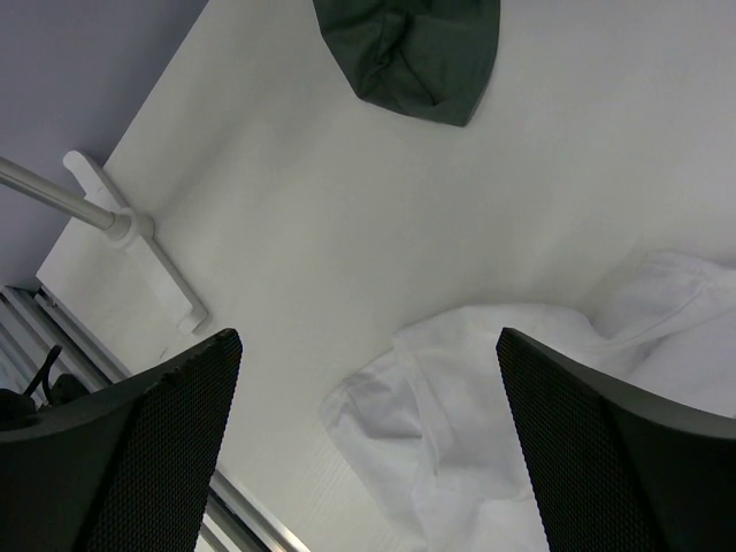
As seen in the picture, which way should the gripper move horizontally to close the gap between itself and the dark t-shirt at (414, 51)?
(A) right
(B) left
(A) right
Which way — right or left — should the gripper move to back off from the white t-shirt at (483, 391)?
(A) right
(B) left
(B) left
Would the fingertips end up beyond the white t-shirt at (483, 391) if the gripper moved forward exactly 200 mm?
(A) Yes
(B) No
(A) Yes
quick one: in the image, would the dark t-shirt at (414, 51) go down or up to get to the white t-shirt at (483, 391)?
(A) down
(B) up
(A) down
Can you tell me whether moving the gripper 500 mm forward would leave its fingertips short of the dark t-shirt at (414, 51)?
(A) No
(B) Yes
(A) No
